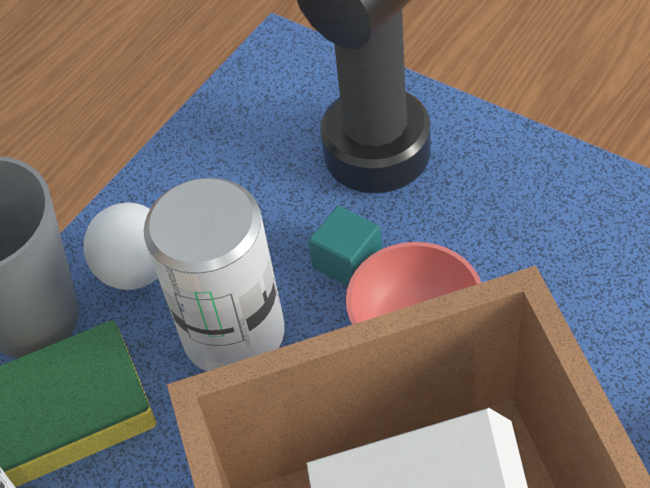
What's the as-the-crow-flies distance from the surface at (552, 407) to the cube at (343, 244) (inches)? A rough figure will do. Digits only.
=> 7
how much farther is the ball at (119, 247) compared to the can at (215, 271)
Answer in inches. A rough figure will do. Digits only.
=> 4
Depth estimate for the cube at (343, 244), please. Answer in inches. A rough figure will do. Digits only.
=> 28
I need to know: is the surface at (552, 407) over 14 inches from the camera?
=> yes
Which object, the surface at (462, 432) or the surface at (355, 172), has more distance to the camera?
=> surface at (355, 172)
How far is the can at (215, 271) located from the ball at (119, 247) (inches)? A rough figure will do. Digits only.
=> 5
What's the depth of the surface at (36, 300) in this frame (inches)? A rough figure will do. Digits only.
=> 27
The surface at (643, 54) or the surface at (424, 403), farther from camera?
=> surface at (643, 54)
